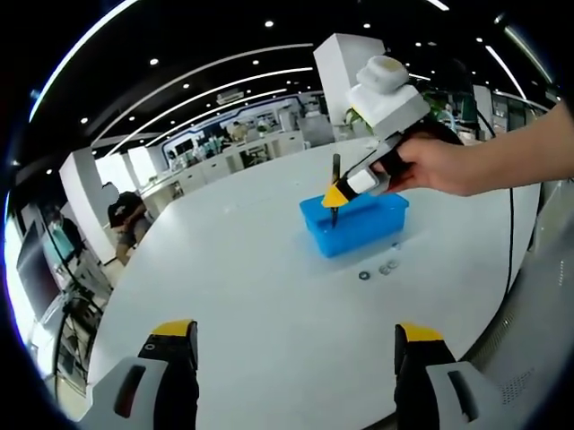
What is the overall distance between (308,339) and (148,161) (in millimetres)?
5915

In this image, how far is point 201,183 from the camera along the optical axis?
233.6 centimetres

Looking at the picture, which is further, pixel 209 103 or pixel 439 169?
pixel 209 103

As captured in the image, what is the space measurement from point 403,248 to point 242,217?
0.401 m

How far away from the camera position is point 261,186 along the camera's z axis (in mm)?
676

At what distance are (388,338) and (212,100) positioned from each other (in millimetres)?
5626

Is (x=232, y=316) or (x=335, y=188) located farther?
(x=232, y=316)

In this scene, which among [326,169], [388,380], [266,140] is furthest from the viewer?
[266,140]

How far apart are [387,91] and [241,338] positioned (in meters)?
0.317

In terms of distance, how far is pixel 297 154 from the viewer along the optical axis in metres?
1.001

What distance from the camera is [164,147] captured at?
13.574ft

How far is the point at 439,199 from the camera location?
1.160ft

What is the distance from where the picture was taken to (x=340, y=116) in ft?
8.864

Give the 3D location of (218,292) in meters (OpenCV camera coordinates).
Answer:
(-0.134, 0.104, 0.291)

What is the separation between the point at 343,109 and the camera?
254.7cm

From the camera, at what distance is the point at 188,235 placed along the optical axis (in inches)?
19.91

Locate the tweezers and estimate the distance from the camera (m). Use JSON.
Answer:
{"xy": [336, 179], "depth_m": 0.237}

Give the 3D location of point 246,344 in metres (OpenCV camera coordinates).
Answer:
(-0.065, 0.143, 0.204)
